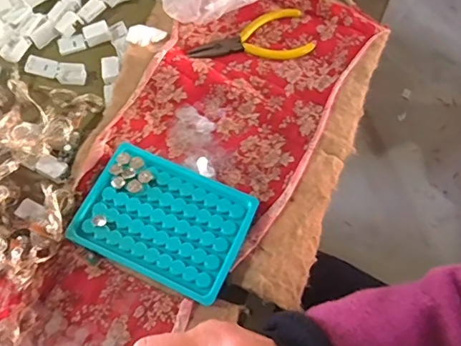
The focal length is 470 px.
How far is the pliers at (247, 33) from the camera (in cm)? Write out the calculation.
Edge pixels: (187, 54), (315, 44)
Physical size parallel to the image plane ~ 13.1 cm
Size in the image = sqrt((315 - 187)**2 + (54 - 44)**2) = 128 px
Distance from the camera = focal length * physical size / size in the image = 470 * 13.1 / 128 = 48.1 cm
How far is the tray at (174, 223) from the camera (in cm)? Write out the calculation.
Edge pixels: (91, 186), (237, 257)
Physical size parallel to the image plane ~ 13.6 cm
Size in the image = sqrt((237 - 91)**2 + (257 - 186)**2) = 162 px
Distance from the camera = focal length * physical size / size in the image = 470 * 13.6 / 162 = 39.5 cm
